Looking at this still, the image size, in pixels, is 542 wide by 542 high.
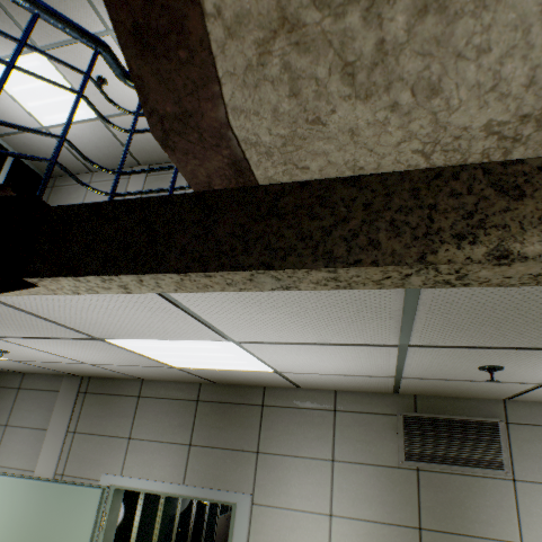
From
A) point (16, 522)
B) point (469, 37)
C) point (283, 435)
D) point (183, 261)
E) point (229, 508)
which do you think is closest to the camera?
point (469, 37)

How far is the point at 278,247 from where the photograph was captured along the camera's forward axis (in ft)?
3.42

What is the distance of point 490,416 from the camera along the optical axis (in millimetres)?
3285

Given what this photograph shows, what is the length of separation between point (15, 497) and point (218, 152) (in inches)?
202

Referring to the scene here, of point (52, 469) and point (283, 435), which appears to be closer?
point (283, 435)

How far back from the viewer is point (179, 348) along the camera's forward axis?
2548mm

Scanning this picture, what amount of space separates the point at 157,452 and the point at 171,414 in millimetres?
442

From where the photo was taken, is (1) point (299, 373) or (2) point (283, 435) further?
(2) point (283, 435)

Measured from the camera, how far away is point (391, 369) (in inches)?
98.0

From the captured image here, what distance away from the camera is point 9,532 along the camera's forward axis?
396 cm

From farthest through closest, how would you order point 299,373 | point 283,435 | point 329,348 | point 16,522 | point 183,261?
point 16,522 → point 283,435 → point 299,373 → point 329,348 → point 183,261

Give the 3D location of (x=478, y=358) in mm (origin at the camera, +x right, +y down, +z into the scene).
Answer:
(1200, 513, 2002)

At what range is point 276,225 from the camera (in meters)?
1.08

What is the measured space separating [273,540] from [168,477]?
134 centimetres

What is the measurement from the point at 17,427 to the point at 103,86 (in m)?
4.62

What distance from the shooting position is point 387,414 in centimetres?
356

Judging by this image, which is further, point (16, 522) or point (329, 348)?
point (16, 522)

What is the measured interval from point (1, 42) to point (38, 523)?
5567 millimetres

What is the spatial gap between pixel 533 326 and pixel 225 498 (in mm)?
3446

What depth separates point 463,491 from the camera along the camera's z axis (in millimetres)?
3082

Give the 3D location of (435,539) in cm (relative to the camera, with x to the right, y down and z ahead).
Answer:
(147, 240, 299)

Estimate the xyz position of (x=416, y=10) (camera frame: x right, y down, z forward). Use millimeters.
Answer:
(291, -514, 750)

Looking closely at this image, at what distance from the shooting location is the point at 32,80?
5026 millimetres
